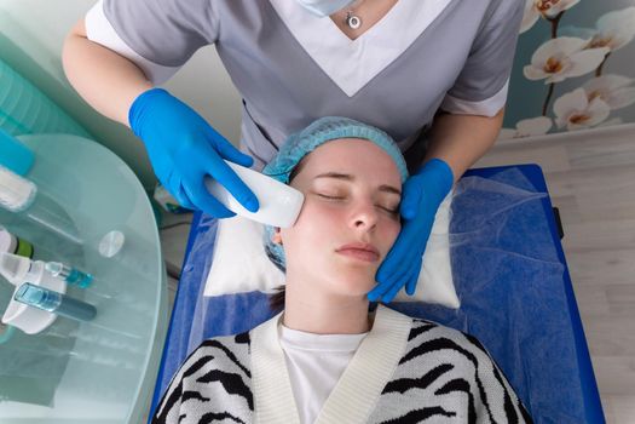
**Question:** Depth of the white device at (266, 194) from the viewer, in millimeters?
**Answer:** Its depth is about 711 millimeters.

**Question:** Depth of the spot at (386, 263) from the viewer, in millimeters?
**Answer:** Its depth is about 788 millimeters.

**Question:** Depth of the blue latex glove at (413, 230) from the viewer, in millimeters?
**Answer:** Its depth is about 792 millimeters.

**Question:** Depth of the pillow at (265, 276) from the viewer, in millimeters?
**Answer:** Its depth is about 961 millimeters.

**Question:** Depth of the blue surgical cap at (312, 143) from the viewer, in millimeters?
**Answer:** Its depth is about 782 millimeters.

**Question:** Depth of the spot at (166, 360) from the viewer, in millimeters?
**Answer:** Its depth is about 962 millimeters.

